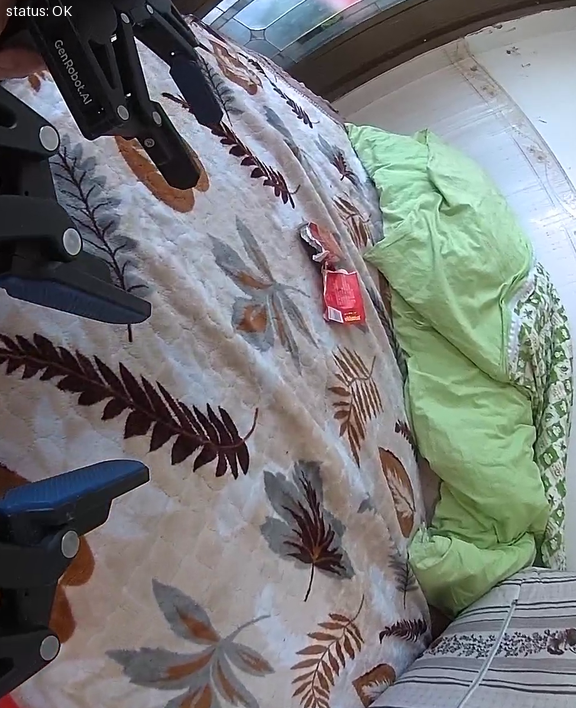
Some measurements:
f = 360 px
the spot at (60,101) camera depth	233 mm.
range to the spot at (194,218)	331 mm.
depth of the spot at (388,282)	685 mm.
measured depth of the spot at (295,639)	282 mm.
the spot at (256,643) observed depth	245 mm.
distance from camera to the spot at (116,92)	105 mm.
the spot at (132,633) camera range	170 mm.
